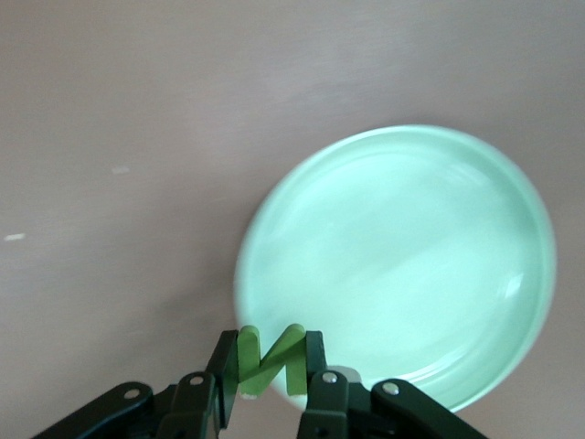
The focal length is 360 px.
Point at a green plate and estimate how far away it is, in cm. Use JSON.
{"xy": [403, 244], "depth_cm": 23.8}
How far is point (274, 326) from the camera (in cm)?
23.5
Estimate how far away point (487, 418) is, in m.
0.271
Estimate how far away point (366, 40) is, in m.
0.215
